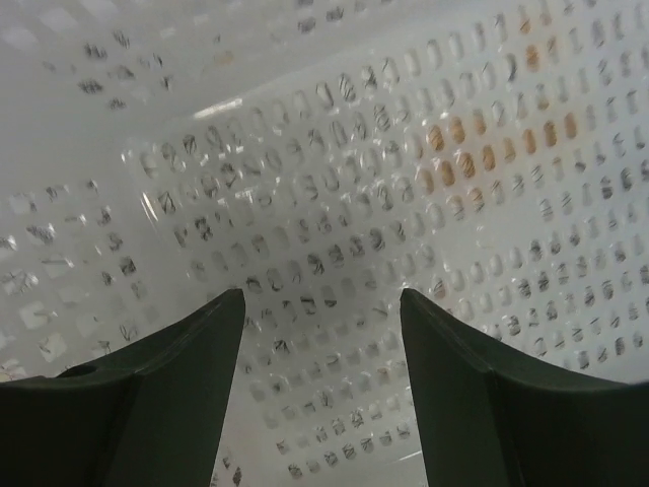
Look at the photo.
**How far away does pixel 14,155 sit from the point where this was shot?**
That's 0.163 m.

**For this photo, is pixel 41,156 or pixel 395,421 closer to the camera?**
Pixel 41,156 is in front.

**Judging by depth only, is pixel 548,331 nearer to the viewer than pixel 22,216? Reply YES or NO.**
NO

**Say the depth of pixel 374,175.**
I'd say 0.175 m.

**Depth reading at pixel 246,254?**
0.179 m, roughly.

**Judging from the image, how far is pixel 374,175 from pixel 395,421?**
Around 0.124 m.

